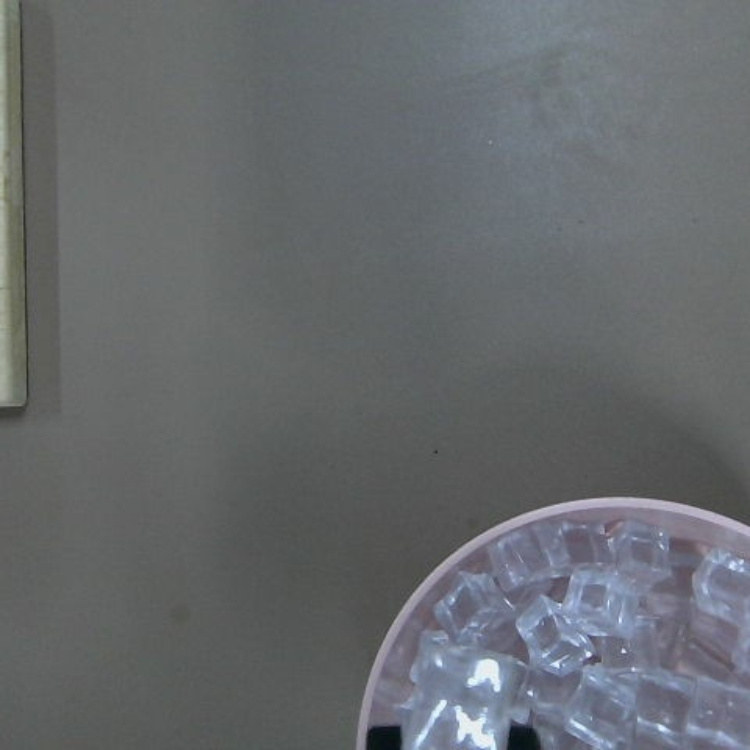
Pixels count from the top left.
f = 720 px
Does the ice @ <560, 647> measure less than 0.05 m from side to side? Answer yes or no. Yes
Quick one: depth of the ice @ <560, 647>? It's roughly 309 mm from the lens.
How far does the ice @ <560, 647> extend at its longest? It comes to about 33 mm.
